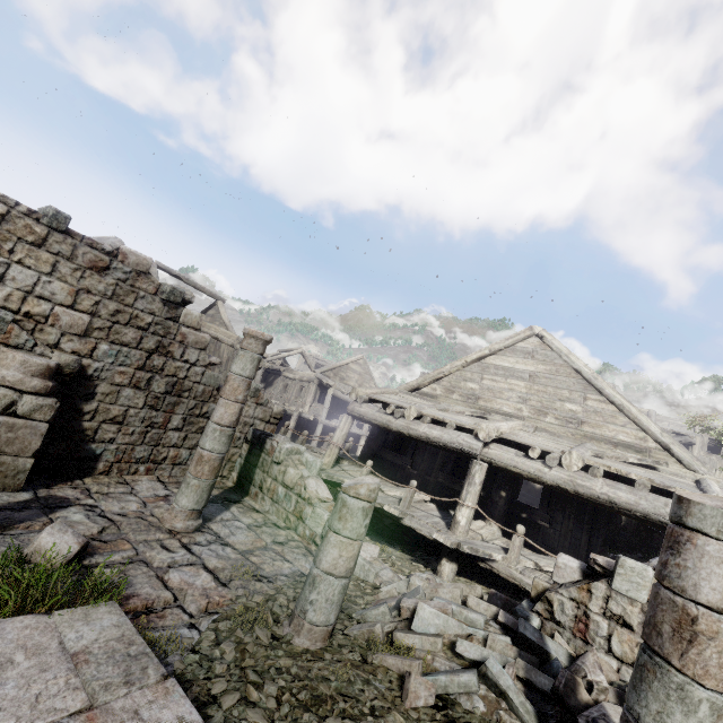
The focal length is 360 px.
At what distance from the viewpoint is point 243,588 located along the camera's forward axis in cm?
555

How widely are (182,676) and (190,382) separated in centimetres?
648

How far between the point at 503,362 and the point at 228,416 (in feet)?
28.4

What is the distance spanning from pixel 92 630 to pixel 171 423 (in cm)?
592

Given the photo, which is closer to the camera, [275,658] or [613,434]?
[275,658]

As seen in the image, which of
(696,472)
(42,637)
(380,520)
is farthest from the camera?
(380,520)

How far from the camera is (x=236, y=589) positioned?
5461 millimetres

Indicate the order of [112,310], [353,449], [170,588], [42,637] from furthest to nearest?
[353,449]
[112,310]
[170,588]
[42,637]

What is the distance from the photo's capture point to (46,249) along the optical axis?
6527 mm

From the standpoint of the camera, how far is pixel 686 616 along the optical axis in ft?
8.99

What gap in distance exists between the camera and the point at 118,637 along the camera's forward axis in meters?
3.41

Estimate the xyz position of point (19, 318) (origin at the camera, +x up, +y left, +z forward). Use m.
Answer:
(0.77, 6.03, 6.38)

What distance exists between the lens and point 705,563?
9.14ft

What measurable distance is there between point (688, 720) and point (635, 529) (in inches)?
847

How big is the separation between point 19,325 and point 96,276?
1523mm

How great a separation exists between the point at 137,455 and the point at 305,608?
19.2 ft

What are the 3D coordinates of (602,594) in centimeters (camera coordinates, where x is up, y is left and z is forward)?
(-327, -338, 507)

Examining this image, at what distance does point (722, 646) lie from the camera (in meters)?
2.62

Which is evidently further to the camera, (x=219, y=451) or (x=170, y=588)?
(x=219, y=451)

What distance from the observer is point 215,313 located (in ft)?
84.7

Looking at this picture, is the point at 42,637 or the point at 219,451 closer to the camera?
the point at 42,637

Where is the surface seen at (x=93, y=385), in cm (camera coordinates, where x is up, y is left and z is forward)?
(-50, 547, 738)

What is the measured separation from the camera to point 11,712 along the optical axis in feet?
8.11
